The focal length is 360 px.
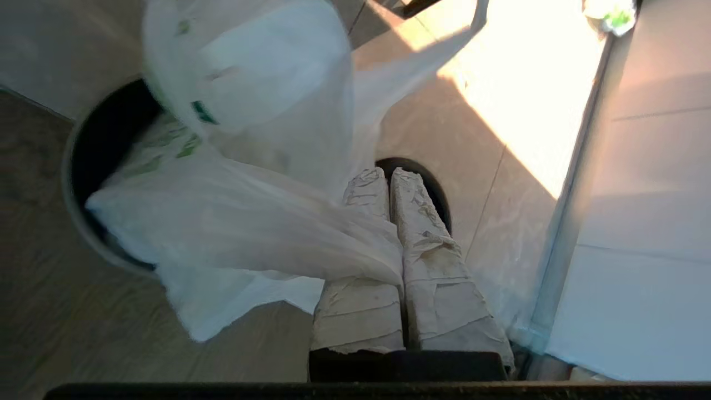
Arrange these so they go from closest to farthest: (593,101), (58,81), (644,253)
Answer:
(58,81), (644,253), (593,101)

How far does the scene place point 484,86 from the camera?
3.536 feet

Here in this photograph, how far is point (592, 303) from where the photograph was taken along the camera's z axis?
3.557ft

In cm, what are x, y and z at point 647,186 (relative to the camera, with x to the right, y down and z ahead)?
(92.9, -5.0, 112.5)

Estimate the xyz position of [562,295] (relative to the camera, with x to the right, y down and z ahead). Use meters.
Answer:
(0.678, 0.305, 1.163)

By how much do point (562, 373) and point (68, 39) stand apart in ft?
4.818

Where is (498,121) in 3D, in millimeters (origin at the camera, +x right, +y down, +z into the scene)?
(449, -255, 1120)

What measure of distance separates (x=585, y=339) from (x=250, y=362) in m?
0.963

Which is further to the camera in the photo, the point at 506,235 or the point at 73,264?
the point at 506,235

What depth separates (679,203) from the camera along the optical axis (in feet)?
3.413

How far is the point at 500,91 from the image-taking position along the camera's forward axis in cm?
112.1

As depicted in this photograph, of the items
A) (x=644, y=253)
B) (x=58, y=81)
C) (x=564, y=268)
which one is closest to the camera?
(x=58, y=81)

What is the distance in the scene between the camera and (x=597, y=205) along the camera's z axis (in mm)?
1214

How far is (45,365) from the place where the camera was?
0.529 m

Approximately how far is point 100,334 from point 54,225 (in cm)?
18.3

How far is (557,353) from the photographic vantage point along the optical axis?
1.098 m

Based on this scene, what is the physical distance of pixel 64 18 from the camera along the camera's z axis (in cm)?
53.0

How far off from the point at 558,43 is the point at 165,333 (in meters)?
1.529

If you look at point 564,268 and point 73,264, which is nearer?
point 73,264

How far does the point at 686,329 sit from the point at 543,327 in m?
0.389

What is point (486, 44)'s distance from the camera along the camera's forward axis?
3.539 feet

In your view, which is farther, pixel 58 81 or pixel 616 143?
pixel 616 143

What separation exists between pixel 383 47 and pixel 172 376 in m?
0.812
